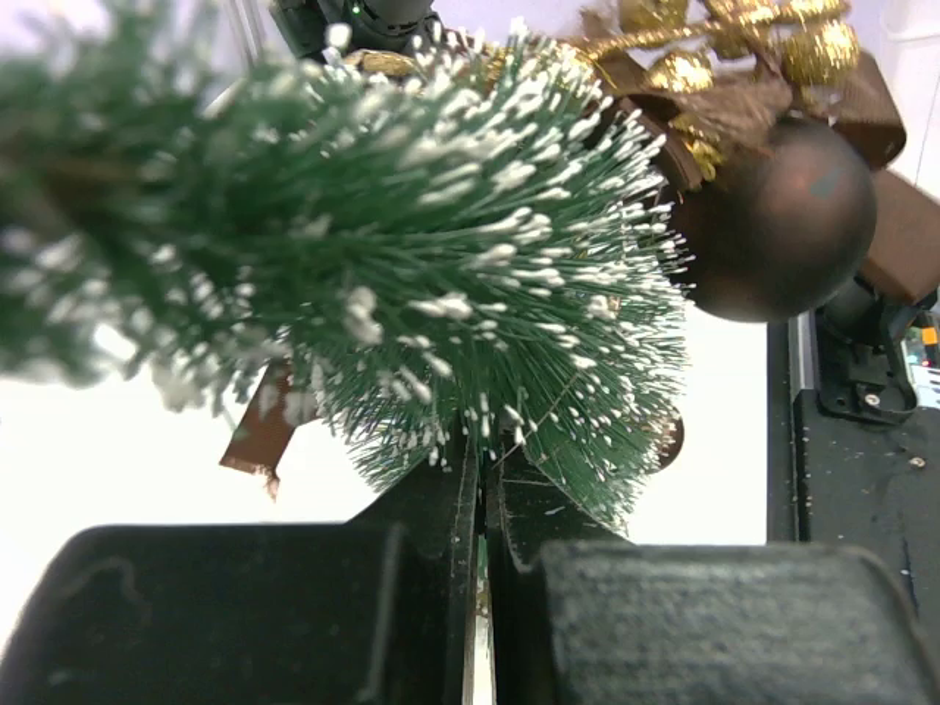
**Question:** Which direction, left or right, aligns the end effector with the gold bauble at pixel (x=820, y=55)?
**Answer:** Right

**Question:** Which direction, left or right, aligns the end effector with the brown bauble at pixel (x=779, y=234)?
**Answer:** Right

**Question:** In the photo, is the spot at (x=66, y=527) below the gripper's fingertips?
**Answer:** Yes

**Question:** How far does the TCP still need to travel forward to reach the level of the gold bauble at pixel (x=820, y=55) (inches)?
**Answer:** Around 1.7 inches

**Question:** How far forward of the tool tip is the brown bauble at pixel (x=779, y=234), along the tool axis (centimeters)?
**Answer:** Around 1.3 centimeters

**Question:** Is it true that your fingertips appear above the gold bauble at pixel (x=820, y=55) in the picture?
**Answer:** No

